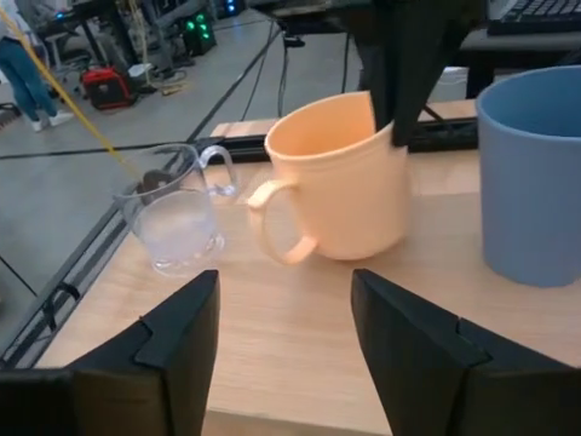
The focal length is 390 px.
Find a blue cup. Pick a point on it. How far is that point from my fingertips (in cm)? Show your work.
Where the fingertips would meet: pixel (287, 290), depth ≈ 11.0 cm
Blue cup: pixel (556, 113), depth ≈ 22.2 cm
Ahead = object depth - fingertip depth = 22.2 - 11.0 = 11.2 cm
Right of the fingertips ≈ 16.5 cm
Down from the fingertips ≈ -8.2 cm
Distance = sqrt(ahead^2 + right^2 + down^2) = sqrt(11.2^2 + 16.5^2 + (-8.2)^2) = 21.6 cm
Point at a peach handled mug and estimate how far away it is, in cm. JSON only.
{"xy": [338, 162], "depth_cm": 20.8}
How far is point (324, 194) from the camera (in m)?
0.217
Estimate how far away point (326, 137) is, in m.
0.278
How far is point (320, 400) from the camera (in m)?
0.210
